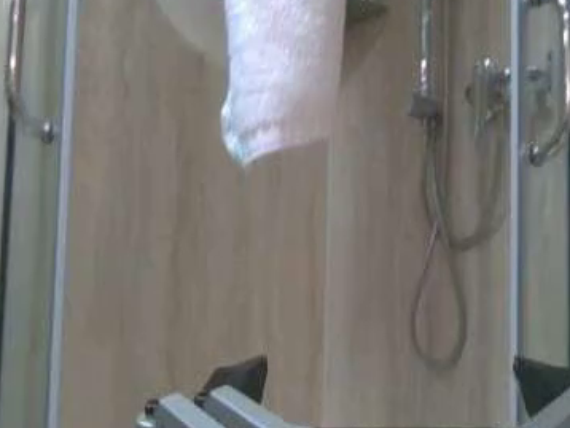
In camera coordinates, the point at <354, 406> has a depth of one hundred twenty-five centimetres.
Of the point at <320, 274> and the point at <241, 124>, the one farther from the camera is the point at <320, 274>.
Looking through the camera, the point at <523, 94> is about fifty-two centimetres away.
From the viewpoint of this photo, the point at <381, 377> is one hundred nineteen centimetres away.
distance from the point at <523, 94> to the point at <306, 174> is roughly eighty-five centimetres
